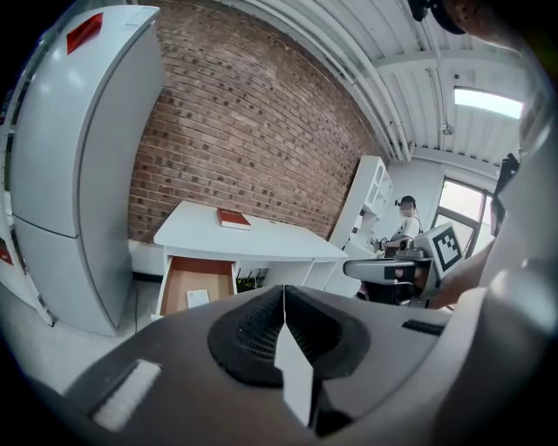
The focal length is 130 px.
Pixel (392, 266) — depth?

About 15 centimeters.

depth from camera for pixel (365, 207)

About 162 centimeters.

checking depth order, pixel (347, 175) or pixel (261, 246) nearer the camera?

Pixel (261, 246).

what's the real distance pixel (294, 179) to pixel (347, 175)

About 89 centimeters.

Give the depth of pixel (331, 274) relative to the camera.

About 162 centimeters.

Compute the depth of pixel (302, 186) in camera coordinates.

About 133 centimeters.

